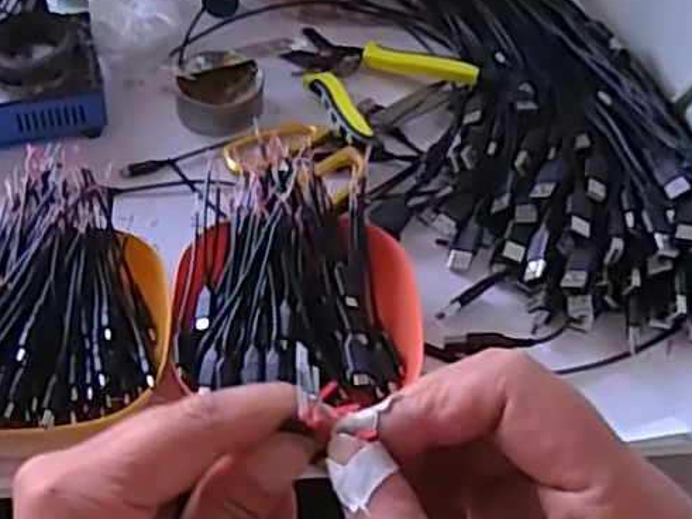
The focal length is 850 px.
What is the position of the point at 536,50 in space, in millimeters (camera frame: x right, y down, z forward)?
(127, -147, 662)

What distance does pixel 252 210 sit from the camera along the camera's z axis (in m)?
0.502

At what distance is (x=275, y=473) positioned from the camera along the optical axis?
22.8 centimetres

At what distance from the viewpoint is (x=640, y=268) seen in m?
0.532

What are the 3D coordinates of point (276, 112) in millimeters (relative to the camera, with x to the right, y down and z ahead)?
(-54, -107, 635)

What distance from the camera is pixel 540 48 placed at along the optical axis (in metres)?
0.663

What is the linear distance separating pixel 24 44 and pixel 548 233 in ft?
1.208

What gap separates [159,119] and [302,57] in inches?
4.54

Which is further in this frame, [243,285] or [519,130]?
[519,130]

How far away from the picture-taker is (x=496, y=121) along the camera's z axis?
1.973 ft

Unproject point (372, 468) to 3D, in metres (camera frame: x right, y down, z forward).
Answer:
(0.006, 0.052, 0.214)

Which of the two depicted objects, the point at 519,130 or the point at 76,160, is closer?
the point at 76,160

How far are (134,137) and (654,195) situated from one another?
0.334 metres

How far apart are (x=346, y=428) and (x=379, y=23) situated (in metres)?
0.530

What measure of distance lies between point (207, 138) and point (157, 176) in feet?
0.191

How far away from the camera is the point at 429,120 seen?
633 mm

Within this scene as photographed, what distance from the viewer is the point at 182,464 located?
211 mm

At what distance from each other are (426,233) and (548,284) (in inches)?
3.17

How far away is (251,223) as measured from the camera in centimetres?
49.9

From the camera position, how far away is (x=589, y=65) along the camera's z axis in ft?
2.146
